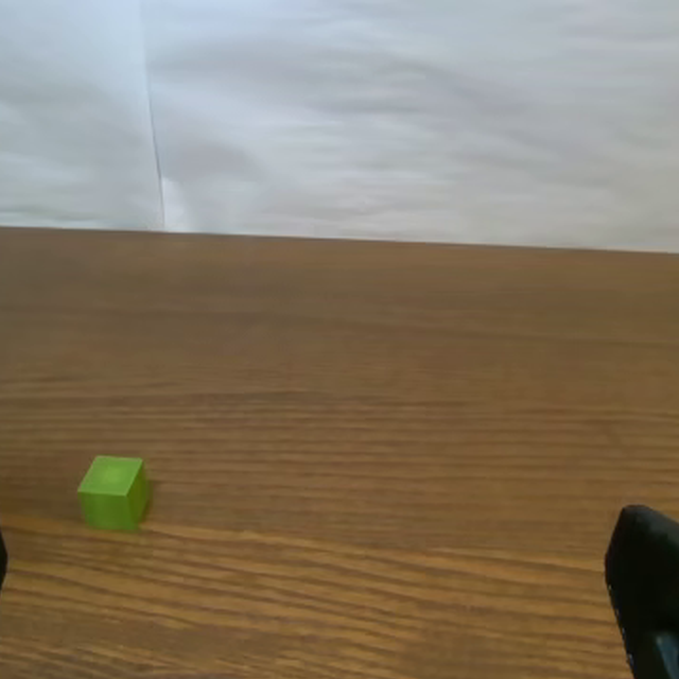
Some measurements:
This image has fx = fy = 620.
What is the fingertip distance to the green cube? Approximately 228mm.
